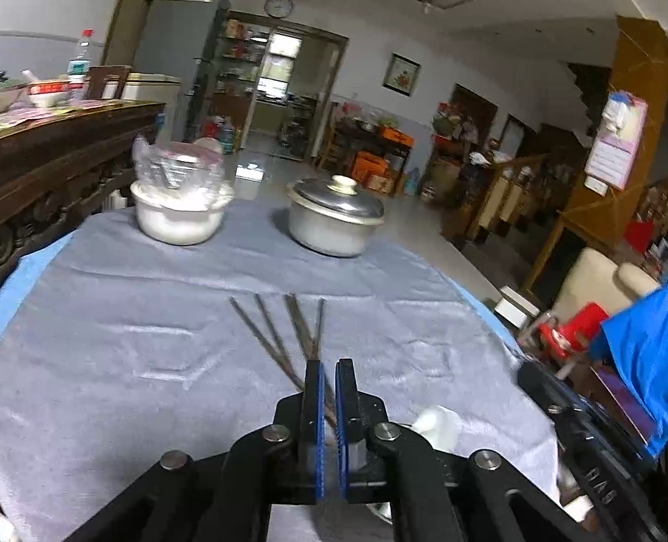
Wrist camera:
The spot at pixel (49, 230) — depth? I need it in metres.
0.392 metres or so.
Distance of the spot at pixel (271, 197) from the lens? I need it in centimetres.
About 283.0 centimetres from the camera.
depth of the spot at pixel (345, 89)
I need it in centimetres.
About 419.7 centimetres from the camera.
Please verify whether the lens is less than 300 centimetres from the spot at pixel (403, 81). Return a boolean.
false
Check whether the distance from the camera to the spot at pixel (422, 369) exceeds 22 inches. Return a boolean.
false
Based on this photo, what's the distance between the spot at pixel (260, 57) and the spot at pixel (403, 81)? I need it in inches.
approx 84.0 inches
